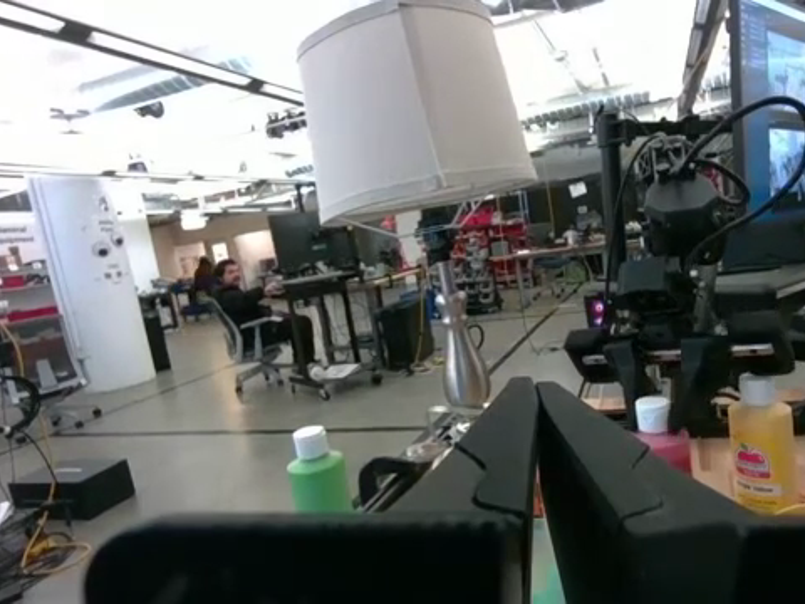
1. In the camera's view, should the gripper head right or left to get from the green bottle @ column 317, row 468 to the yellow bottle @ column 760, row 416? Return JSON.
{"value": "right"}
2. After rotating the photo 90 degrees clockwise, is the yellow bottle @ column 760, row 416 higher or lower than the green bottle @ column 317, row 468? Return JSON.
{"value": "lower"}
